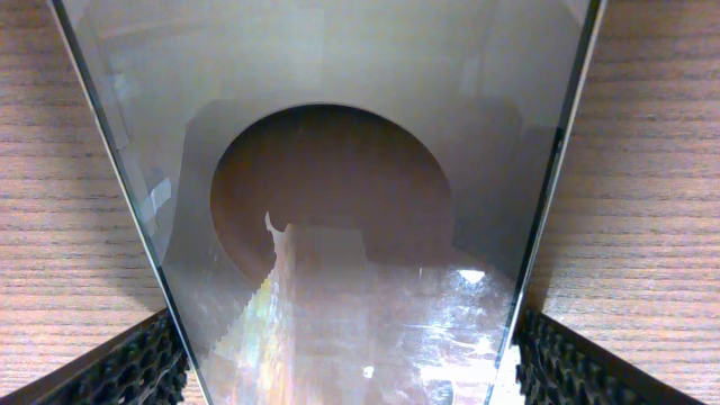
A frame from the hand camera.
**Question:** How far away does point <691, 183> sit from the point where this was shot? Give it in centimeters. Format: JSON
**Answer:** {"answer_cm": 7.3}

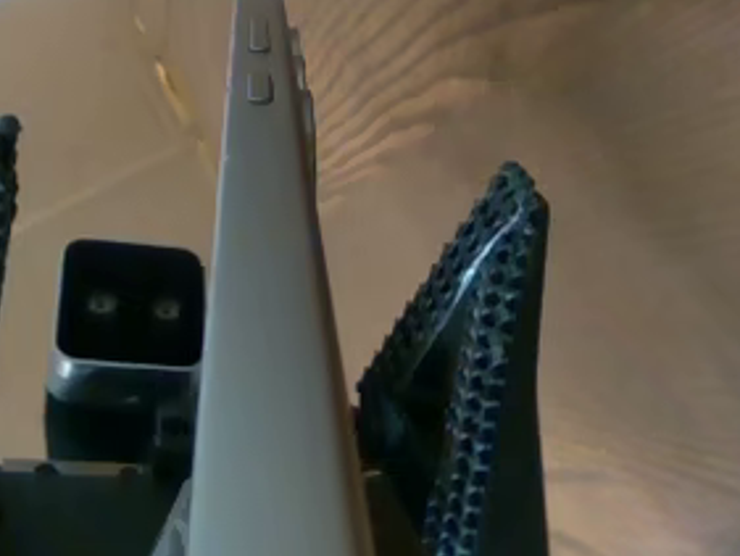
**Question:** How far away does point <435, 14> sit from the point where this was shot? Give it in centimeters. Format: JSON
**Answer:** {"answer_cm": 33.9}

